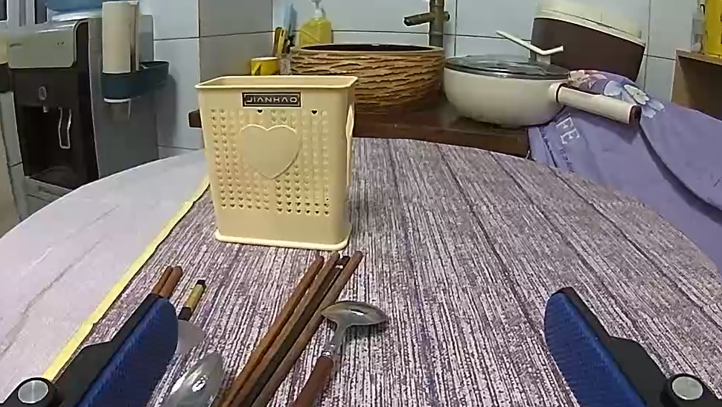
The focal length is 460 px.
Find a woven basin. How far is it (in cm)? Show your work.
Location: (397, 77)
Edge pixels: (367, 109), (368, 44)
Size in the image = √((368 - 367)² + (109 - 44)²) = 65 px
True size ≈ 14.4 cm
Distance from the camera = focal length · true size / size in the image = 460 · 14.4 / 65 = 101.9 cm
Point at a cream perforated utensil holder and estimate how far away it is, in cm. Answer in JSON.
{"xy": [278, 134], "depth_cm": 39.6}
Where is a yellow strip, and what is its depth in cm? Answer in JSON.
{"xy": [112, 295], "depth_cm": 33.1}
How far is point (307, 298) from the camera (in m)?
0.341
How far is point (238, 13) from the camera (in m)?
1.242
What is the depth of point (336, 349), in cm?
28.9
